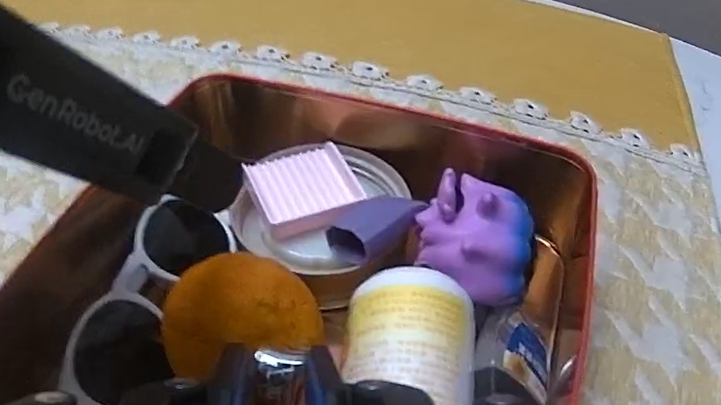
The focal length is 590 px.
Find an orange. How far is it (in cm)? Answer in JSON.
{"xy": [233, 299], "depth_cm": 18.6}
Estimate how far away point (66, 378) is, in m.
0.197
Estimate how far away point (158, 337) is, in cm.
21.8
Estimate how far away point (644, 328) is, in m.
0.226
